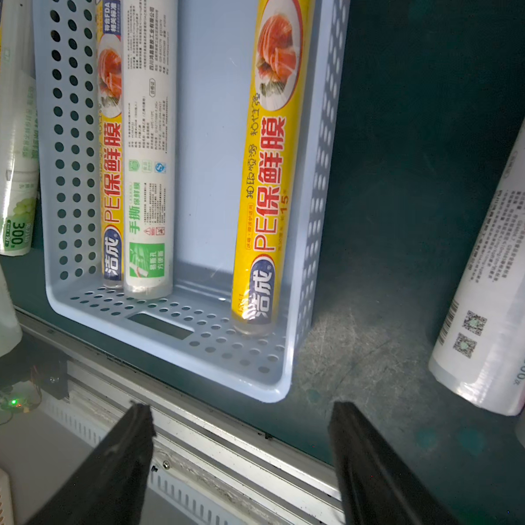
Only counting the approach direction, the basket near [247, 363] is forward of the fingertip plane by 0.092 m.
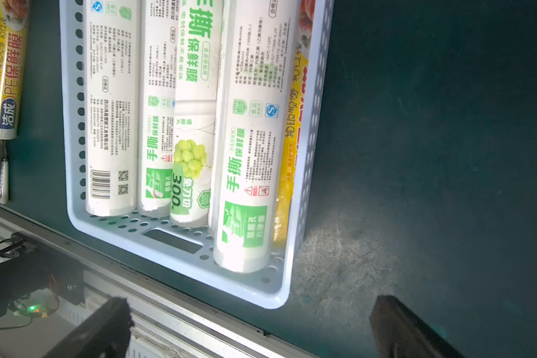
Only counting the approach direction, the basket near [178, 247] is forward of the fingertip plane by 0.128 m.
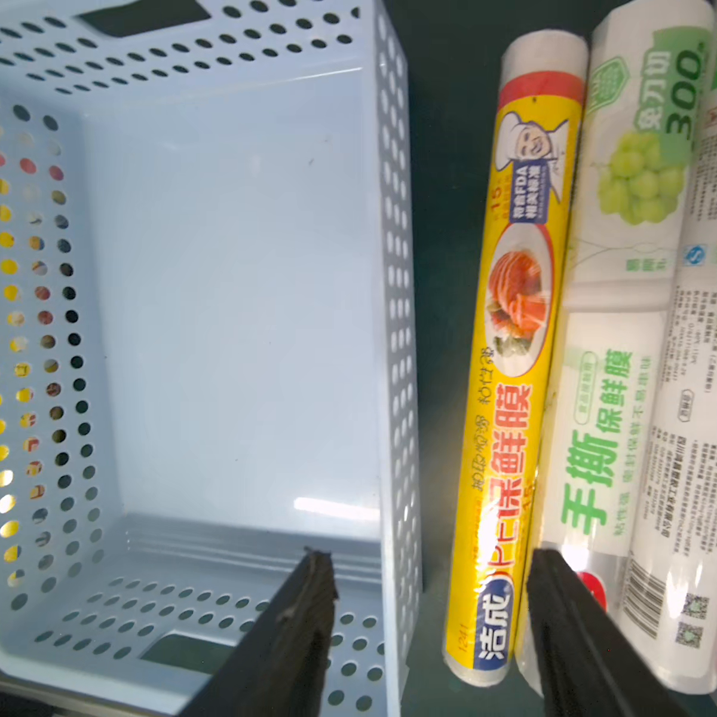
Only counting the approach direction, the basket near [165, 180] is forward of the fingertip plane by 0.225 m.
